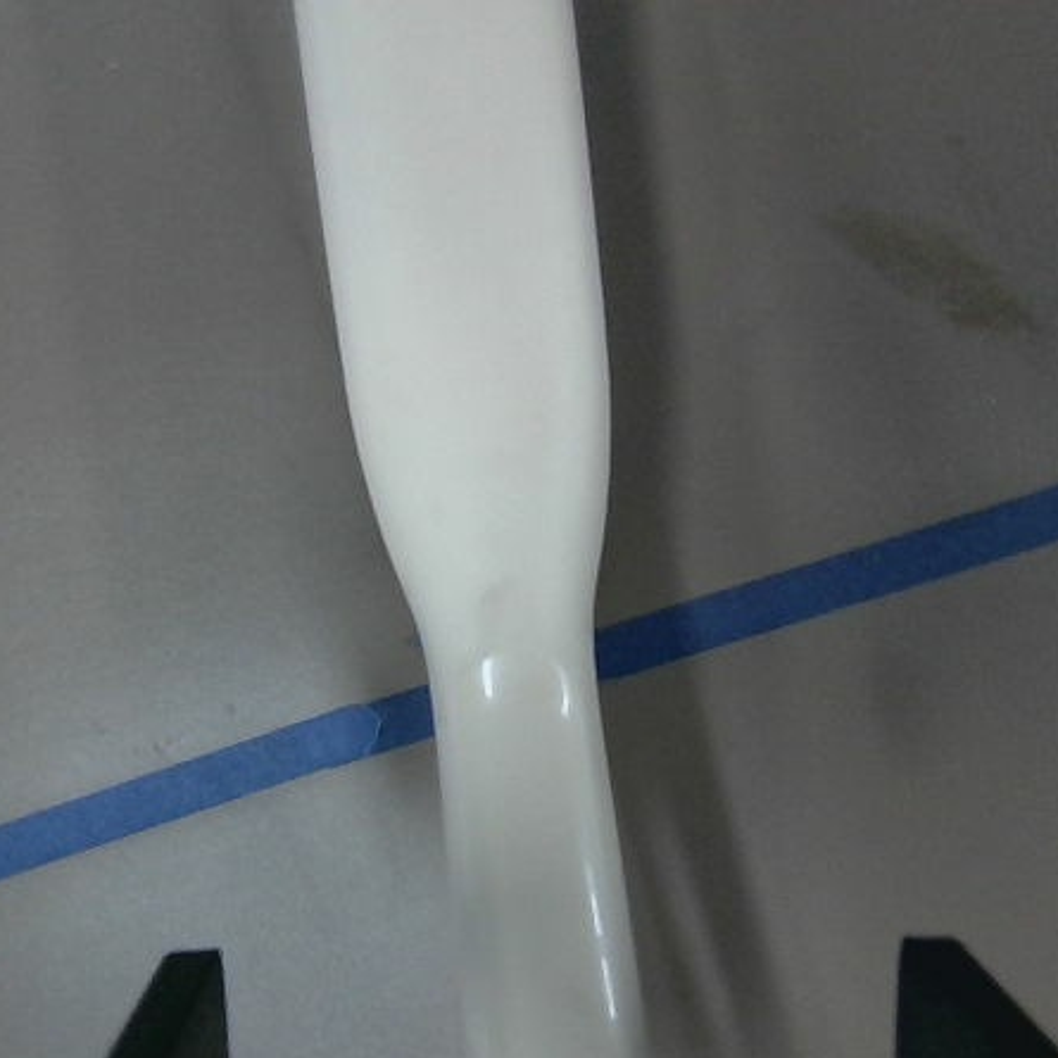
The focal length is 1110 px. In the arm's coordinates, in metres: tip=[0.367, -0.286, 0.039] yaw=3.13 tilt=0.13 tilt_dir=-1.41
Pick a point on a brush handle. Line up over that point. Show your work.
Brush handle: pixel (448, 131)
Where the gripper would land: (552, 968)
Error right in the image ≈ -0.012 m
Error up in the image ≈ 0.118 m
Image right, in the arm's axes = (cos(yaw), sin(yaw)) = (cos(3.13), sin(3.13)) = (-1.000, 0.012)
Image up, in the arm's axes = (-sin(yaw), cos(yaw)) = (-0.012, -1.000)
Move = error right × image right + error up × image up = -0.012 × (-1.000, 0.012) + 0.118 × (-0.012, -1.000) = (0.011, -0.118) m
New position = tip + move = (0.367, -0.286) + (0.011, -0.118) = (0.378, -0.404) m
Distance to move = √(0.011² + (-0.118)²) = 0.119 m
Lined up to begin with (within 0.02 m)? 0.119 ≥ 0.02, so no
